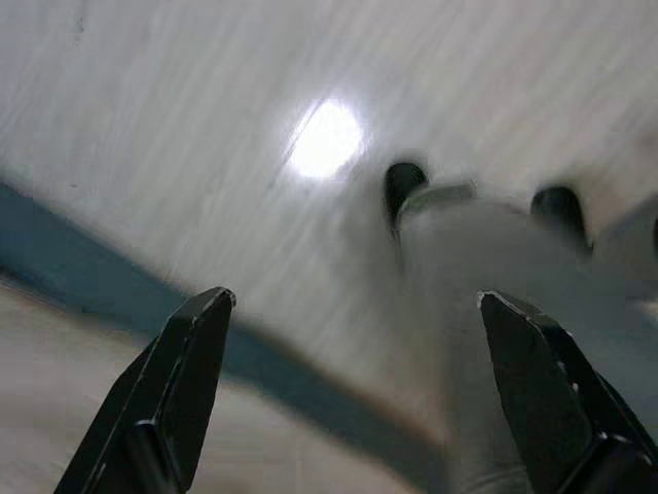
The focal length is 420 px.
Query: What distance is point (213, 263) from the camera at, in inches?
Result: About 25.4 inches from the camera.
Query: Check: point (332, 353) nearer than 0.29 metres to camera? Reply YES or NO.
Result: NO
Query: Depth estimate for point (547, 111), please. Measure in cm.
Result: Around 56.3 centimetres.
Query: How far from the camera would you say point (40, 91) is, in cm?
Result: 58.8 centimetres, roughly.
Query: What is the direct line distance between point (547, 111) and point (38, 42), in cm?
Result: Around 70.5 centimetres, point to point.
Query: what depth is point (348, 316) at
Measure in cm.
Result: Somewhere near 65.2 centimetres.
